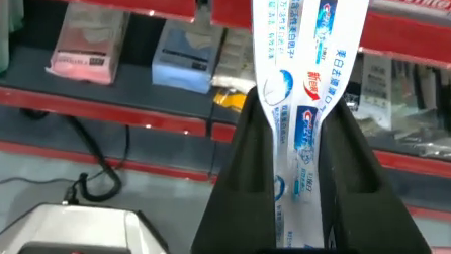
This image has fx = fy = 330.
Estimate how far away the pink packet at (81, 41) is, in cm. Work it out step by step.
Physical size ≈ 11.9 cm
Endpoints: (59, 36), (119, 50)
Size in pixels = sqrt((119 - 59)^2 + (50 - 36)^2) = 62 px
Distance = focal length * physical size / size in pixels = 330 * 11.9 / 62 = 63.3 cm
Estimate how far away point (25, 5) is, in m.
0.698
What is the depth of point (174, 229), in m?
1.041
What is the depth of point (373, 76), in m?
0.630
